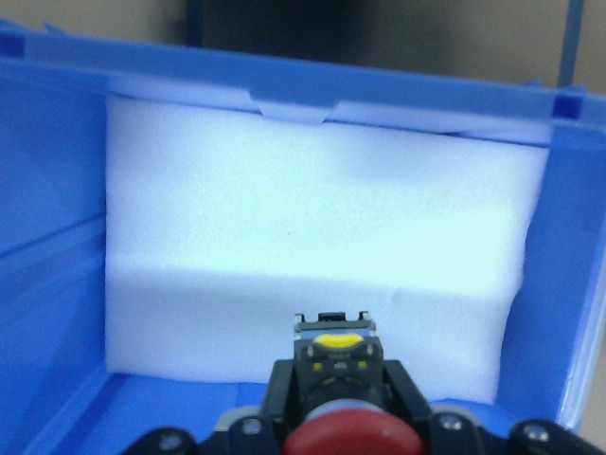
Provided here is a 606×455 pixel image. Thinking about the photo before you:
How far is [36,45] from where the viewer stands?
14.4cm

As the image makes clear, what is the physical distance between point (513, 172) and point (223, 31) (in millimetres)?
197

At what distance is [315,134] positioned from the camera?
25.8cm

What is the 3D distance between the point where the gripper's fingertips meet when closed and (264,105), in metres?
0.11

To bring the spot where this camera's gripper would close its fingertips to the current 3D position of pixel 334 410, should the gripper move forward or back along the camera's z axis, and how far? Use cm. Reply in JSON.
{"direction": "back", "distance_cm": 4.5}

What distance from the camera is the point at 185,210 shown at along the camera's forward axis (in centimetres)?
26.6

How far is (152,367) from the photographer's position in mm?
283

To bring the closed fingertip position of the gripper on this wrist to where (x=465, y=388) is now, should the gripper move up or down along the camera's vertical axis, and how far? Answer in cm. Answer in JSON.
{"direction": "down", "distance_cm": 4.8}

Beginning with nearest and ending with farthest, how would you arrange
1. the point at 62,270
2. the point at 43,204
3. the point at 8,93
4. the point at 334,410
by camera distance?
the point at 334,410
the point at 8,93
the point at 43,204
the point at 62,270

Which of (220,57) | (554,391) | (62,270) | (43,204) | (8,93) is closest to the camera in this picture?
(220,57)

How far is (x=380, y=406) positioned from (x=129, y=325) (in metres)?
0.20

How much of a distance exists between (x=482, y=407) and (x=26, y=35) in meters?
0.31

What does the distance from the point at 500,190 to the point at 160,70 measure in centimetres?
20.9

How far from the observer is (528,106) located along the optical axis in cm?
15.1

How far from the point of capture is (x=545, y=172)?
26.5 cm

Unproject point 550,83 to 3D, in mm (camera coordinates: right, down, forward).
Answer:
(159, -93, 284)

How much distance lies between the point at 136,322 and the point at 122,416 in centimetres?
5.4

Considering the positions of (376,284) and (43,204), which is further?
(376,284)

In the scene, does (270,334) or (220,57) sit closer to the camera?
(220,57)

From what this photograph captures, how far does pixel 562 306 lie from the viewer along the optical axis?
0.822 ft

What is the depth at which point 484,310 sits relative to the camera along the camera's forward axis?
0.925 ft

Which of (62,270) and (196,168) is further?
(196,168)

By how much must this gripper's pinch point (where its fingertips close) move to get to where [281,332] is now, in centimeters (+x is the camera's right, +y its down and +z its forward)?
(-2.7, 0.9, 12.0)

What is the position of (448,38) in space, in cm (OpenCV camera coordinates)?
(9.0, -11.9, 27.8)

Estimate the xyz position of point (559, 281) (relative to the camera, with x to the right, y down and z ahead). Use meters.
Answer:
(0.146, 0.031, 0.253)

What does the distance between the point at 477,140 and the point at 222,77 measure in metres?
0.17

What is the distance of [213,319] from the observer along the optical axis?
0.28 m
